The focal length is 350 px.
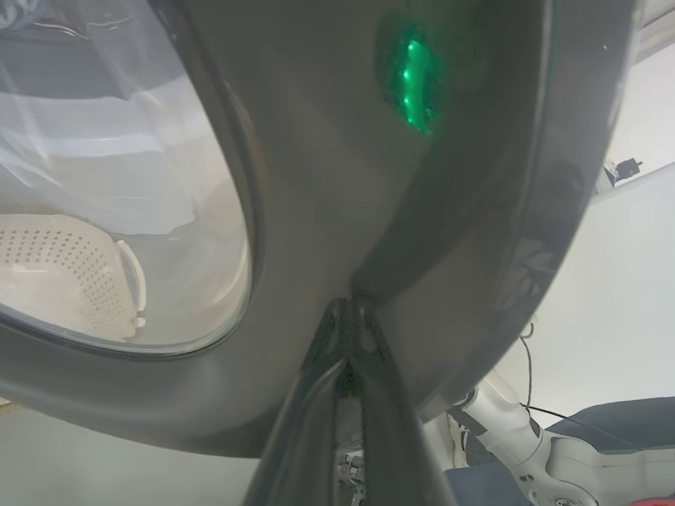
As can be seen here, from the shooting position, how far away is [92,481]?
48.1 centimetres

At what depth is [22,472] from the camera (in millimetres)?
440

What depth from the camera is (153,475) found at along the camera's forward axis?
1.741 ft

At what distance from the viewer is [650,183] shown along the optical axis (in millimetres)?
1058

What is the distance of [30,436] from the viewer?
1.515ft
